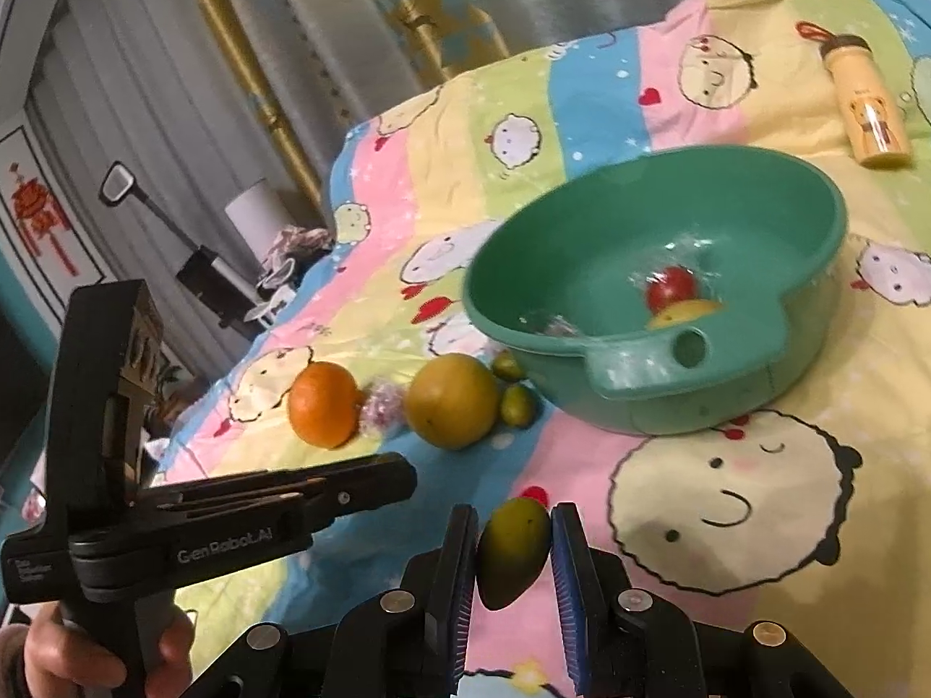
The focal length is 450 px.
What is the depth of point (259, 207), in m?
1.04
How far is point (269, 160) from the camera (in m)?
1.10
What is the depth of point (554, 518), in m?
0.11
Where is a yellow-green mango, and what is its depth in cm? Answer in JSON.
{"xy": [512, 551], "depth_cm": 10.7}
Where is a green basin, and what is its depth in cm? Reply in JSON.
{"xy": [624, 371], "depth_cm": 14.0}
